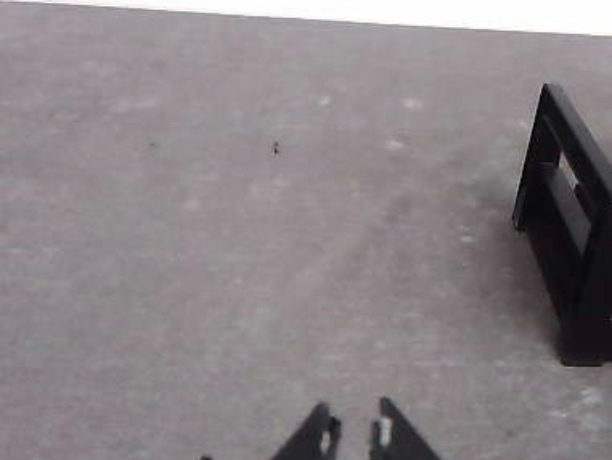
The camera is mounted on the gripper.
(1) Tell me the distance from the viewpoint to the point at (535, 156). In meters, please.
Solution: 0.376 m.
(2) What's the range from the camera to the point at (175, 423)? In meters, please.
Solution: 0.270 m.
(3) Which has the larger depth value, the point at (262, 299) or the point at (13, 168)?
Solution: The point at (13, 168).
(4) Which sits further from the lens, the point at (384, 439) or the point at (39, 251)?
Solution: The point at (39, 251).
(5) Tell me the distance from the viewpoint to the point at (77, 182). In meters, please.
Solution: 0.423 m.
